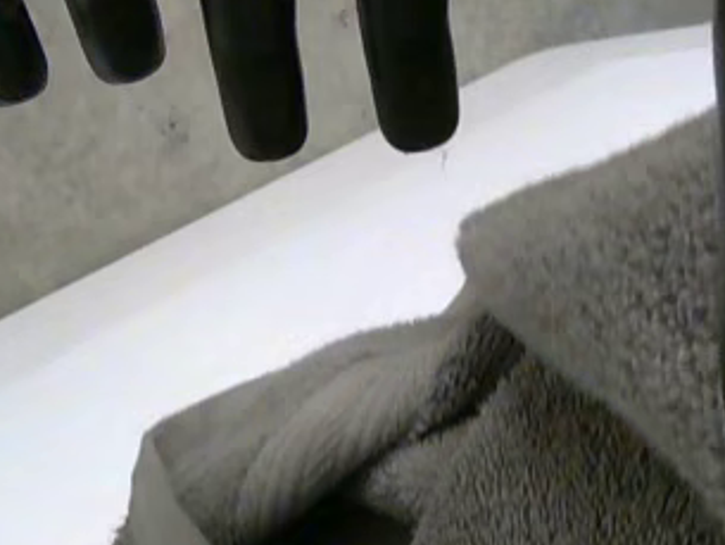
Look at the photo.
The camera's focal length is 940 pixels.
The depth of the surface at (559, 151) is 624 mm.
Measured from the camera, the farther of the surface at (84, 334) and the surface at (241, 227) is the surface at (241, 227).
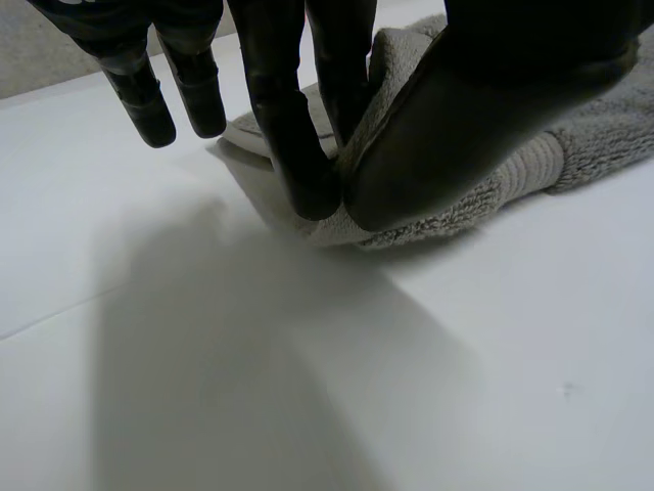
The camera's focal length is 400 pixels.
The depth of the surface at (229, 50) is 550 mm.
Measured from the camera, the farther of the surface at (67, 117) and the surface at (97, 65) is the surface at (97, 65).
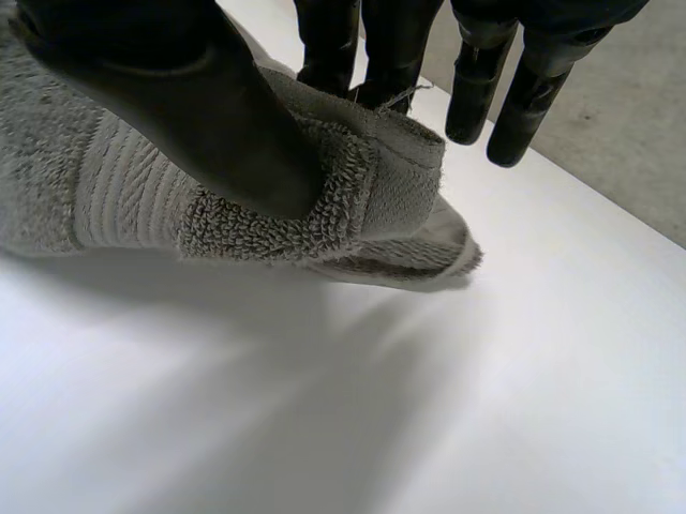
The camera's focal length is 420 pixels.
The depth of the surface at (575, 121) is 629 mm.
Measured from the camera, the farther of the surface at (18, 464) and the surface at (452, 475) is the surface at (452, 475).
